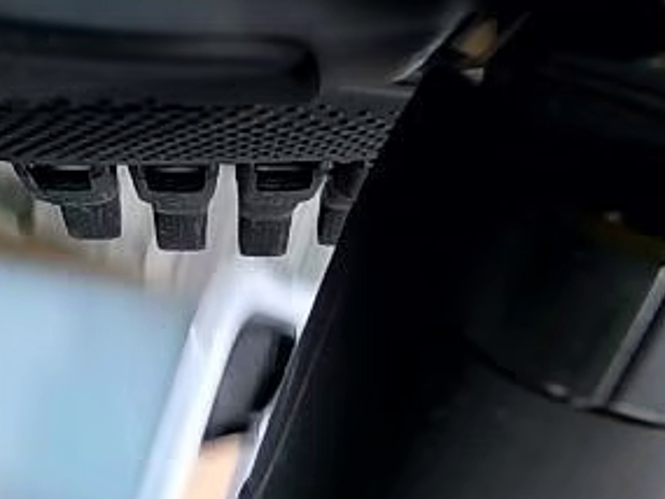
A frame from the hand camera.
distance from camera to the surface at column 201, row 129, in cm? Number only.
8.8
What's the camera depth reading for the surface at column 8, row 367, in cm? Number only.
56.3
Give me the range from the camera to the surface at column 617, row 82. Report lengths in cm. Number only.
5.5
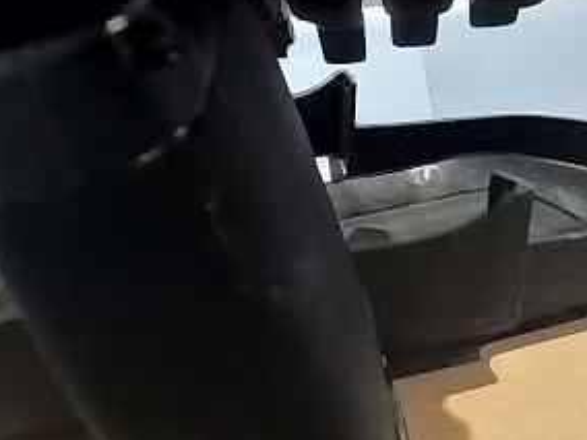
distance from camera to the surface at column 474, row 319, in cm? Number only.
15.4
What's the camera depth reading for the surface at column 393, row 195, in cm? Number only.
24.8
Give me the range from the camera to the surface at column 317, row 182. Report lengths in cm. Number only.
7.2
